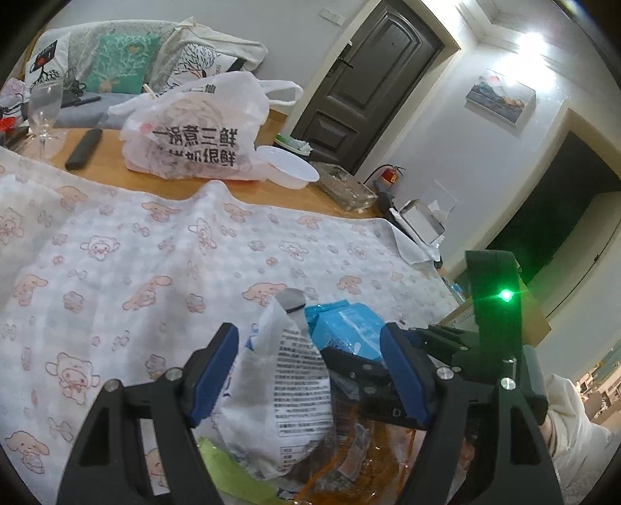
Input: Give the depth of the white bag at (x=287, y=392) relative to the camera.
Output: 13.3 centimeters
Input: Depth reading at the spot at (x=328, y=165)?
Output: 57.4 centimeters
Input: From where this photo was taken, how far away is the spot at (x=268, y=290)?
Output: 24.3 centimeters
